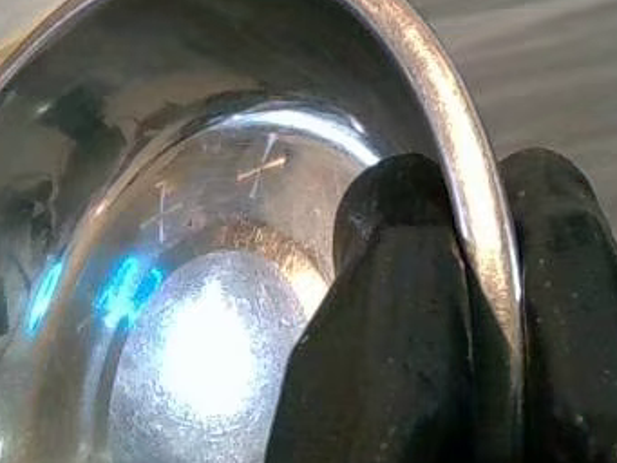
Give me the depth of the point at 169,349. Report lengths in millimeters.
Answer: Roughly 157 mm from the viewpoint.
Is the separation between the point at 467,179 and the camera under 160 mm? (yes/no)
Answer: Yes.
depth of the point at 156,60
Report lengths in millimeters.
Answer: Depth: 153 mm.
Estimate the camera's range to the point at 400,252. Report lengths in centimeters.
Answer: The camera is 7.0 cm from the point at 400,252.
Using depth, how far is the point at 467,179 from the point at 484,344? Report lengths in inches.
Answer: Just about 0.7 in.
